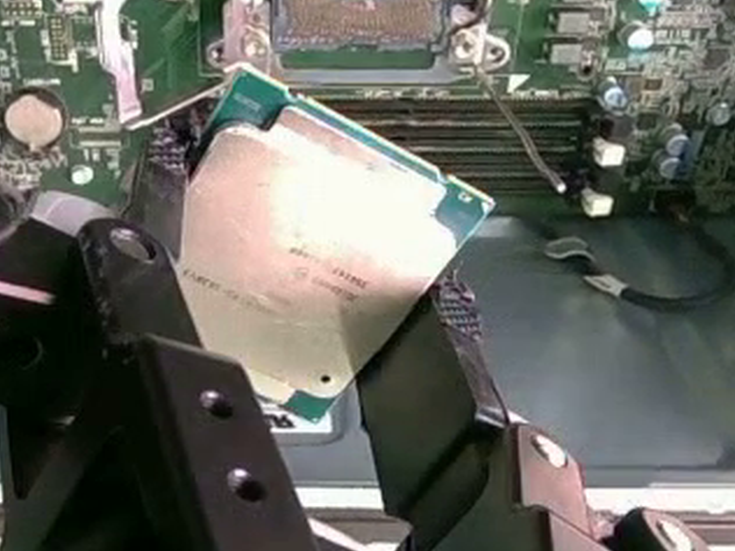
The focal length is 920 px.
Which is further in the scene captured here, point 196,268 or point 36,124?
point 36,124

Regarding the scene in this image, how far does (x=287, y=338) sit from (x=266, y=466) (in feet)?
0.233

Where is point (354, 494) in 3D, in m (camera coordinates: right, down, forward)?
(-0.004, 0.054, 0.229)

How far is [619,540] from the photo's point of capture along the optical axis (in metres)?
0.118

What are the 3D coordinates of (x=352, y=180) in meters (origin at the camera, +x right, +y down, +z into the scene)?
(-0.003, -0.014, 0.141)

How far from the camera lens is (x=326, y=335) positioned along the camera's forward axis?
154 millimetres

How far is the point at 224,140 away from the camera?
0.134 metres

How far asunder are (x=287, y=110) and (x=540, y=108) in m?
0.215

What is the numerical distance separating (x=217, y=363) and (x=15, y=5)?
0.249 metres

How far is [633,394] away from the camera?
0.943 feet

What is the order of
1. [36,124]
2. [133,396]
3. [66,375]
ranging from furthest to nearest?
[36,124], [66,375], [133,396]

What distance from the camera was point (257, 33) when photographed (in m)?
0.306

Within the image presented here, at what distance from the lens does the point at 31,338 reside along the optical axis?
10.7 centimetres

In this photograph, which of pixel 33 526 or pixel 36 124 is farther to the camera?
pixel 36 124

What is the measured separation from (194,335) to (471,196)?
2.49 inches

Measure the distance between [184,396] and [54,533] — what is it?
0.023m

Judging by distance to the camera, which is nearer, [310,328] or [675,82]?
[310,328]

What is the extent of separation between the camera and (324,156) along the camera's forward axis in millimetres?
139

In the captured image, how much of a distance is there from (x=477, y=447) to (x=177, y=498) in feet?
0.207

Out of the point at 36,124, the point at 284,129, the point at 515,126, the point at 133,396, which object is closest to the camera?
the point at 133,396

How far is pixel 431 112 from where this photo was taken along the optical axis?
0.333 metres

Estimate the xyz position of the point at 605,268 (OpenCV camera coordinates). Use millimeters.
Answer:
(83, -2, 342)

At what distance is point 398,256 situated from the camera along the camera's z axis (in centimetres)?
14.7
